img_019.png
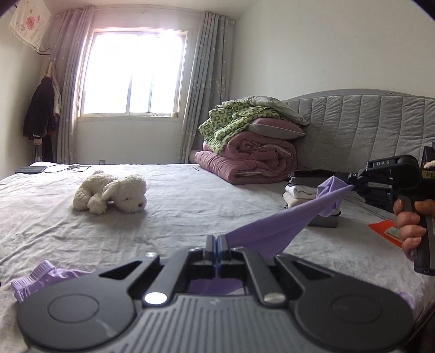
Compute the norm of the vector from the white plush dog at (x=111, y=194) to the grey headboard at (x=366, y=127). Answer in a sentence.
A straight line from the white plush dog at (x=111, y=194) to the grey headboard at (x=366, y=127) would be 122.9 cm long.
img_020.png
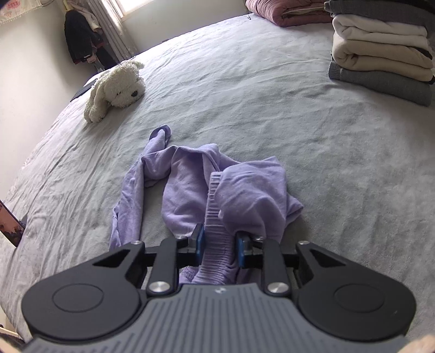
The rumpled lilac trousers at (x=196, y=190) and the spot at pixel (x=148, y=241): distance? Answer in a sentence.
distance from the rumpled lilac trousers at (x=196, y=190) to the spot at pixel (x=148, y=241) is roughly 8.3 cm
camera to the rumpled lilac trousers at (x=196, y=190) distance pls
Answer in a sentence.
Along the camera's viewing axis, the rumpled lilac trousers at (x=196, y=190) are 20.7 cm out.
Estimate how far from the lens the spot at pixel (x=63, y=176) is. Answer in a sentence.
The depth of the spot at pixel (x=63, y=176) is 41.5 cm.
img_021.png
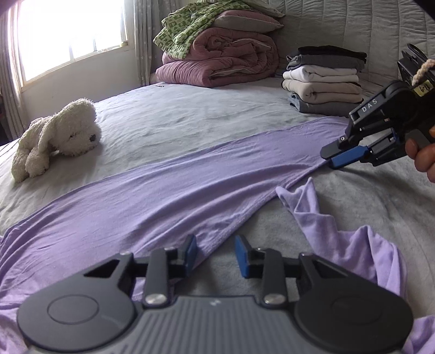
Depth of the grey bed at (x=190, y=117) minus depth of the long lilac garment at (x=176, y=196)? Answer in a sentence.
Depth-wise, the grey bed at (x=190, y=117) exceeds the long lilac garment at (x=176, y=196) by 24.5 cm.
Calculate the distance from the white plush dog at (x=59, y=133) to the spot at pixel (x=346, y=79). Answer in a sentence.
The direct distance between the white plush dog at (x=59, y=133) and the spot at pixel (x=346, y=79) works out to 69.6 cm.
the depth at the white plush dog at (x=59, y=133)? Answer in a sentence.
From the lens, the white plush dog at (x=59, y=133) is about 32.4 cm away.
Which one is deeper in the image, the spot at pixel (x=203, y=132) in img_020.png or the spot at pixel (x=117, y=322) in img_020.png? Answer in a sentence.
Of the two, the spot at pixel (x=117, y=322) in img_020.png and the spot at pixel (x=203, y=132) in img_020.png, the farther is the spot at pixel (x=203, y=132) in img_020.png.
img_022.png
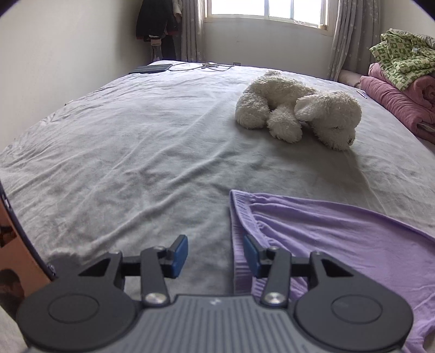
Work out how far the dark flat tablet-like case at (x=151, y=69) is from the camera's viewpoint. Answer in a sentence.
Seen from the camera, the dark flat tablet-like case at (x=151, y=69) lies at a depth of 108.5 cm.
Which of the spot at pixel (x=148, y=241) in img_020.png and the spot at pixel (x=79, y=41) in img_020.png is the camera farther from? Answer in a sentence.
Comparing the spot at pixel (x=148, y=241) in img_020.png with the spot at pixel (x=79, y=41) in img_020.png, the object at greater depth is the spot at pixel (x=79, y=41) in img_020.png.
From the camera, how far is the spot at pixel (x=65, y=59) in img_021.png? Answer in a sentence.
By my estimate, the spot at pixel (x=65, y=59) in img_021.png is 148.4 cm from the camera.
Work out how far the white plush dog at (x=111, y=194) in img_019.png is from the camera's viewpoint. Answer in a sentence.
The depth of the white plush dog at (x=111, y=194) in img_019.png is 58.7 cm.
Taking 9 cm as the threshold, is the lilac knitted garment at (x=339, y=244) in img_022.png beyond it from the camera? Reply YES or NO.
YES.
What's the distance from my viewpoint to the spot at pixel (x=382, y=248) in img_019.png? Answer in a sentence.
The spot at pixel (x=382, y=248) in img_019.png lies at roughly 45.0 cm from the camera.
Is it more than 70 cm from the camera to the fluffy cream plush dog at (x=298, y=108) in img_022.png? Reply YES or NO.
NO.
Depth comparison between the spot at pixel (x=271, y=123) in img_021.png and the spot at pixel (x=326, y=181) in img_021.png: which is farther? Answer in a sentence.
Of the spot at pixel (x=271, y=123) in img_021.png and the spot at pixel (x=326, y=181) in img_021.png, the one farther from the camera is the spot at pixel (x=271, y=123) in img_021.png.
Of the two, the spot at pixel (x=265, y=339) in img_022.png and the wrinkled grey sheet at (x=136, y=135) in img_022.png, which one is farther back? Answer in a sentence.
When the spot at pixel (x=265, y=339) in img_022.png and the wrinkled grey sheet at (x=136, y=135) in img_022.png are compared by camera distance, the farther is the wrinkled grey sheet at (x=136, y=135) in img_022.png.
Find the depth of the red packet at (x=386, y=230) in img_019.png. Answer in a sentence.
The red packet at (x=386, y=230) in img_019.png lies at roughly 54.6 cm from the camera.
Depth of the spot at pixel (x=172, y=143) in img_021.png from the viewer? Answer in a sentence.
Measured from the camera, the spot at pixel (x=172, y=143) in img_021.png is 33.8 cm away.
